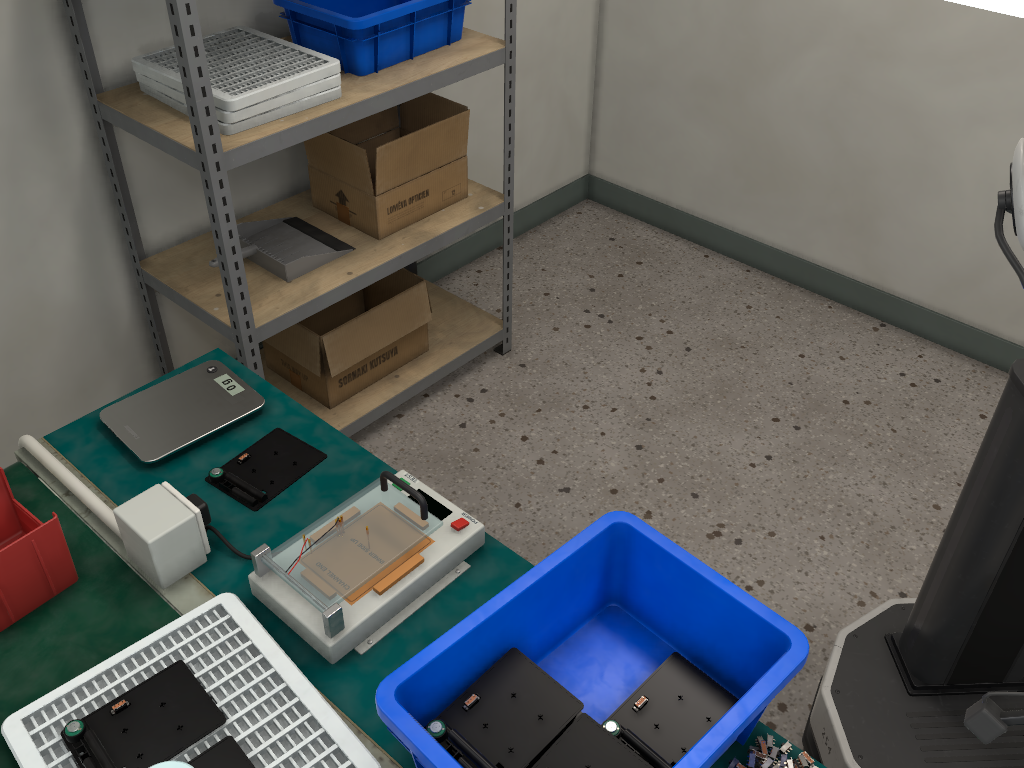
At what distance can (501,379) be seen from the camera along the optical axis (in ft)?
9.54

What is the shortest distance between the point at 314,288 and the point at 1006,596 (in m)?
1.58

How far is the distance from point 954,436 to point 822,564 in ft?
2.22

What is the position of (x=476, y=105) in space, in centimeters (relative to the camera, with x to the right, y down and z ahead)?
(-11.3, -88.6, 311.7)

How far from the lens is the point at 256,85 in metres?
2.02

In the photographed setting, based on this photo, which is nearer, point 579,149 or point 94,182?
point 94,182

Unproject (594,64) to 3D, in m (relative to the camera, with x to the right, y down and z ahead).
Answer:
(0.294, -1.139, 3.492)

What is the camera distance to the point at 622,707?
117.1 cm

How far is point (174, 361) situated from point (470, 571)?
1.58m

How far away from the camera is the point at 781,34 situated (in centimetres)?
296.7

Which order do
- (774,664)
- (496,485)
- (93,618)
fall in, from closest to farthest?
(774,664) < (93,618) < (496,485)

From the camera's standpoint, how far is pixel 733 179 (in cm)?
332.3

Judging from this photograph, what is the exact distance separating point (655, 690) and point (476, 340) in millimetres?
1799

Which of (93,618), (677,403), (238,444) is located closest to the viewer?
(93,618)

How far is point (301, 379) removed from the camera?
2.66 metres

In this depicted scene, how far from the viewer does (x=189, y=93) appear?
183.6 centimetres

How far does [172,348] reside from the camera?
2.62 metres

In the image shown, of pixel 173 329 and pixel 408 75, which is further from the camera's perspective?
pixel 173 329

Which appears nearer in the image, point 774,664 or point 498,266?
point 774,664

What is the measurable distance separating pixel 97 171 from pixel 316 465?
3.788 feet

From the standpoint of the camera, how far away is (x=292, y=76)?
2044mm

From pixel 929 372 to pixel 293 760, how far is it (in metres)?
2.43

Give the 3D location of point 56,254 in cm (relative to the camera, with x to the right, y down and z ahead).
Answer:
(-105.0, -29.9, 225.9)
